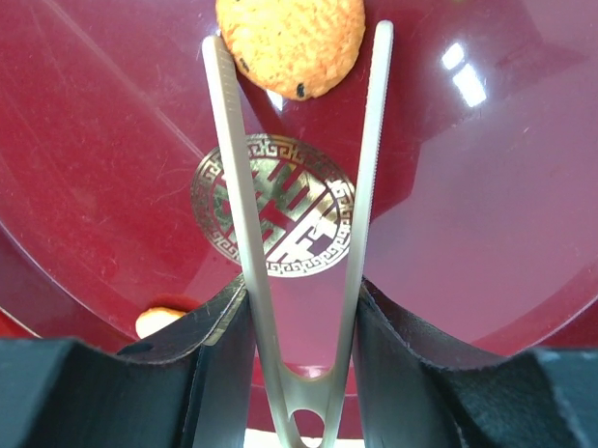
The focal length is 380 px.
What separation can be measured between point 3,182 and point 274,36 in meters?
0.145

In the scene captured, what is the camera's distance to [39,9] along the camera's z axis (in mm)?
122

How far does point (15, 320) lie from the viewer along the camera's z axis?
0.195 metres

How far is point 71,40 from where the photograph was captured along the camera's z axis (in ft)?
0.414

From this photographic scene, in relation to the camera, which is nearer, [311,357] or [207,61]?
[207,61]

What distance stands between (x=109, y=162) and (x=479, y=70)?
5.46 inches

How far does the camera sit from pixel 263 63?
11.2cm

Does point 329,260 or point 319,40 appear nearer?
point 319,40

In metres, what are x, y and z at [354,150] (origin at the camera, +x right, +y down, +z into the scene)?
(0.019, -0.026, 0.133)

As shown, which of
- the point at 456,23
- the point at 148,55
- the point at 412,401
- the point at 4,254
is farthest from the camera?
the point at 4,254

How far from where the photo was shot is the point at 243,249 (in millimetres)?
115

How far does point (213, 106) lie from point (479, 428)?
0.100m

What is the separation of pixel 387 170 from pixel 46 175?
143mm

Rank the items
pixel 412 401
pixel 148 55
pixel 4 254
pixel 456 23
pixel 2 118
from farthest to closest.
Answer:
pixel 4 254 > pixel 2 118 > pixel 148 55 > pixel 456 23 > pixel 412 401

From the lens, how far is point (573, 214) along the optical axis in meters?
0.136

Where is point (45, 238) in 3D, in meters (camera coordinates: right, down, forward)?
(-0.126, 0.007, 0.190)

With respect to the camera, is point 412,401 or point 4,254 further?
point 4,254

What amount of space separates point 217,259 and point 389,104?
0.104m

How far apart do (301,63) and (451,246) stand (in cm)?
9.3

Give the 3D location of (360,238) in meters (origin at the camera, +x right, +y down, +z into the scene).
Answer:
(0.018, 0.004, 0.108)

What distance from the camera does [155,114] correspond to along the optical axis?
5.43 inches

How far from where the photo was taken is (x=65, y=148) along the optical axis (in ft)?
0.505

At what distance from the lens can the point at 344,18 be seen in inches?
4.07
